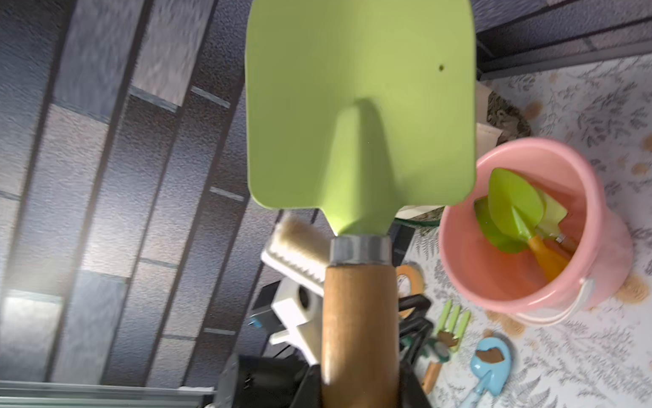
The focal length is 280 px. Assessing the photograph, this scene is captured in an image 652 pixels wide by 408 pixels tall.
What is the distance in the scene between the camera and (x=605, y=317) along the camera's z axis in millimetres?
351

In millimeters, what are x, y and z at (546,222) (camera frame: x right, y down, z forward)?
(330, 26, 390)

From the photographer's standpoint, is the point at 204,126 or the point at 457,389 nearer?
the point at 457,389

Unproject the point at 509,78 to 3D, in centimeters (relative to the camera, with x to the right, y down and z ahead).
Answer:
(43.0, -27.3, 63.2)

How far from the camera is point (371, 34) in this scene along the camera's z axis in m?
0.086

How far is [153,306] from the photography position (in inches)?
27.12

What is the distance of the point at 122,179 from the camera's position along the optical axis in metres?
0.610

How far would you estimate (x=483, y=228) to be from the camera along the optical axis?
1.409 ft

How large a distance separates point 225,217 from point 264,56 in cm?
63.3

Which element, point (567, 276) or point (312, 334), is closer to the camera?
point (312, 334)

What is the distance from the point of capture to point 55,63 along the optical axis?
543 mm

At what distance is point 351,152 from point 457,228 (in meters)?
0.405

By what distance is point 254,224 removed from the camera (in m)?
0.707

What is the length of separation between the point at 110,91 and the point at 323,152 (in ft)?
2.096

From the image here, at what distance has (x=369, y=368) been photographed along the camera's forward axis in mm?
68

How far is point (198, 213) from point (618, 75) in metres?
0.828

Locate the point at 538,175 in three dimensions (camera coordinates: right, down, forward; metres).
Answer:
(0.309, -0.039, 0.382)

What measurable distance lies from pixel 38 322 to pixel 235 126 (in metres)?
0.539

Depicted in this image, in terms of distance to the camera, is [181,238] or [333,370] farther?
[181,238]

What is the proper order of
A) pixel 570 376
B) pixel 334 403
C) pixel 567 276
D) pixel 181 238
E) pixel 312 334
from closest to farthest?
pixel 334 403 < pixel 312 334 < pixel 567 276 < pixel 570 376 < pixel 181 238

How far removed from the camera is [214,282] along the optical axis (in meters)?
0.715

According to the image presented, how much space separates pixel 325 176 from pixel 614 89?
606 millimetres

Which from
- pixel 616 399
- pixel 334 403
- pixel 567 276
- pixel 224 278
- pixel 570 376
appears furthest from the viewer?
pixel 224 278
